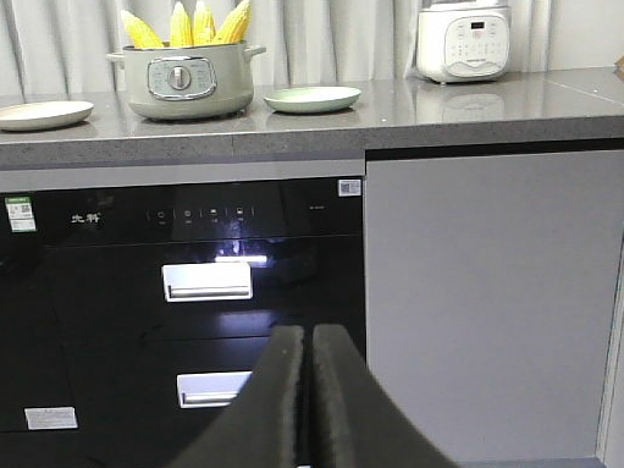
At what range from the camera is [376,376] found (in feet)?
3.978

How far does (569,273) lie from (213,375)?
707mm

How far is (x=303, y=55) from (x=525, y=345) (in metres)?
0.923

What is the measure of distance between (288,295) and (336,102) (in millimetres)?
376

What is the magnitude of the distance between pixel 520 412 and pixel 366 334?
1.190ft

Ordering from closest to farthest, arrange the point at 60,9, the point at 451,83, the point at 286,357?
the point at 286,357, the point at 451,83, the point at 60,9

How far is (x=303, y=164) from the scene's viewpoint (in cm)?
105.3

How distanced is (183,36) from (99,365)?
0.681 metres

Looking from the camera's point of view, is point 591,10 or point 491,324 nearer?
point 491,324

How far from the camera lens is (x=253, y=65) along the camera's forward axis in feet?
5.277

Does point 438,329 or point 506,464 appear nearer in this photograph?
point 438,329

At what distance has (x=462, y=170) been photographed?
1.050 meters

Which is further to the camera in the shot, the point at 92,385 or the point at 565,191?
the point at 92,385

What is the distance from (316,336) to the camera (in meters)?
0.113

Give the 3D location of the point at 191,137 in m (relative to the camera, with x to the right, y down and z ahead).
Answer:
(-0.204, -0.164, 1.025)

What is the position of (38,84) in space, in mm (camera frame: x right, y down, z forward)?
(-734, -401, 1628)

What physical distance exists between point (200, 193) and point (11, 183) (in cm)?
33.0

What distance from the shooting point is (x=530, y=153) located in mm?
1041

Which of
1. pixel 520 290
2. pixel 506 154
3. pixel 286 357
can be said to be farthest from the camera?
pixel 520 290

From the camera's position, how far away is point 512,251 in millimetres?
1106

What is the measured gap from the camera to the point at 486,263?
111.5cm

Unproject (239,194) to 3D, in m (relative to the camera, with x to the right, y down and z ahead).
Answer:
(-0.127, -0.070, 1.075)

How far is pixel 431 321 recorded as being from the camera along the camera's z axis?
116.4 cm
